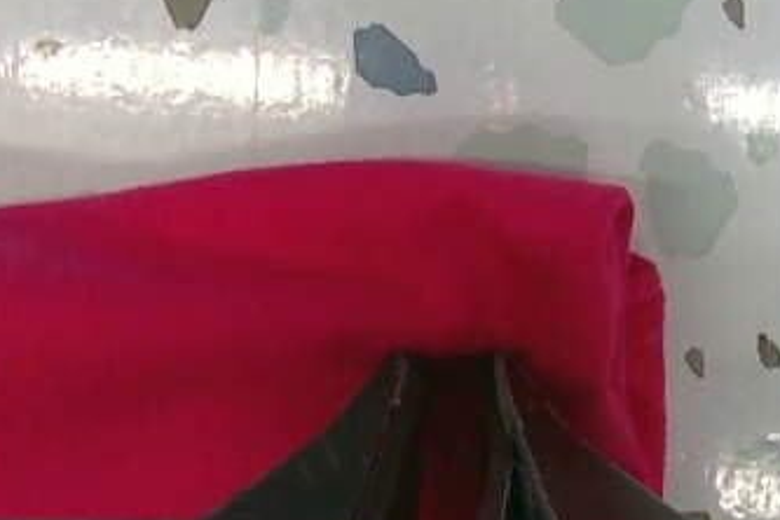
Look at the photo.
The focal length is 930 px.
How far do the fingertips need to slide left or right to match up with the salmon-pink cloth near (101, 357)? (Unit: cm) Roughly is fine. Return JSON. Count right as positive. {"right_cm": -7}
